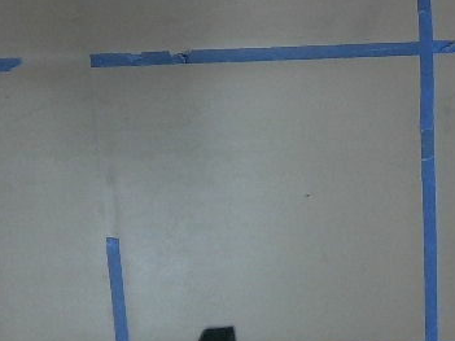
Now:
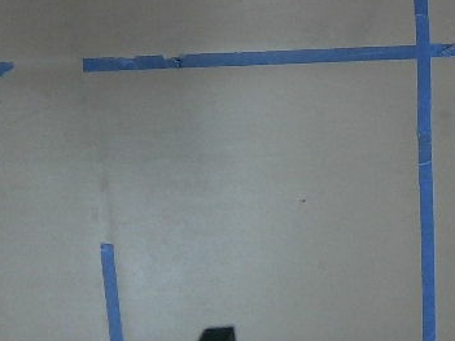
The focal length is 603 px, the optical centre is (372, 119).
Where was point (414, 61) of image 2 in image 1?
[417, 57]
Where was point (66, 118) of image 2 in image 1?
[73, 113]
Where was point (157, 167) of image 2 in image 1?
[163, 162]
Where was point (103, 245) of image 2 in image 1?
[108, 239]
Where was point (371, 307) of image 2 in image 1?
[374, 302]
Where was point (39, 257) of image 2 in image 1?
[45, 251]
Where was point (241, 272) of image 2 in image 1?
[245, 267]
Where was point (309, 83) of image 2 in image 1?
[313, 79]
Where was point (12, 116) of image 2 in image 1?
[19, 110]
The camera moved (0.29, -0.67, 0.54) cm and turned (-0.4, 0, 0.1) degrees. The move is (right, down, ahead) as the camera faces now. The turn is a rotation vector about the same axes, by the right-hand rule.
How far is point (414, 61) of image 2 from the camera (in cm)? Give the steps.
Match in image 1: (417, 57)
Lens distortion: small
Corrected for the turn = (417, 57) rotated by (0.4, 0, -0.1) degrees = (417, 53)
Shift in y = 53 − 61 = -8 px, too small to triangulate
Depth by eye ≈ 44.6 cm
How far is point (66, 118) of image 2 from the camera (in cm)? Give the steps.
Match in image 1: (73, 113)
Lens distortion: small
Corrected for the turn = (73, 113) rotated by (0.4, 0, -0.1) degrees = (73, 109)
Shift in y = 109 − 118 = -9 px, too small to triangulate
Depth by eye ≈ 45.0 cm
